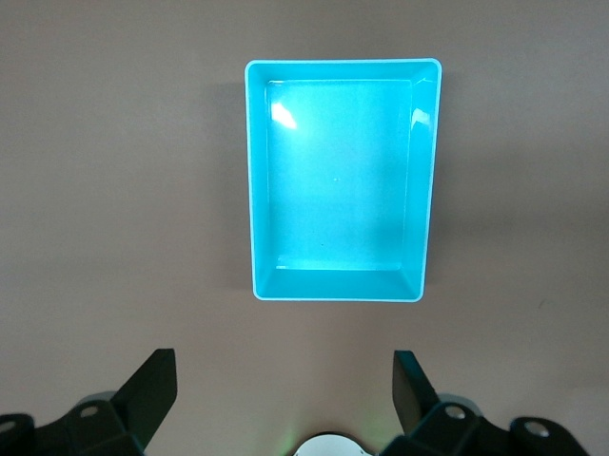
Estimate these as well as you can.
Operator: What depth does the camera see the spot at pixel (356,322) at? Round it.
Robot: 0.65 m
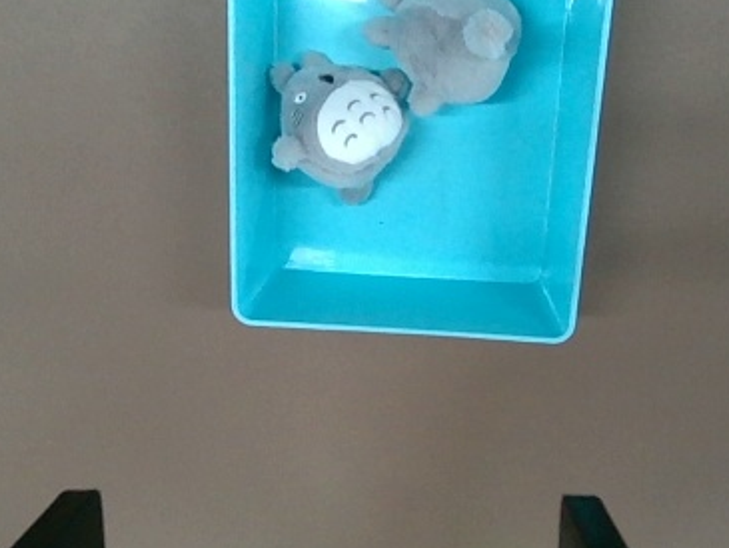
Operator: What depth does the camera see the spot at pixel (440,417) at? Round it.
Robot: 0.68 m
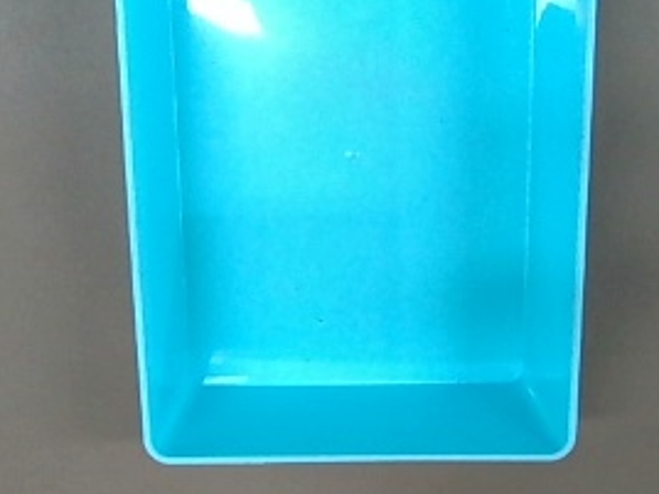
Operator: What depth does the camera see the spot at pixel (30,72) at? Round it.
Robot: 0.59 m
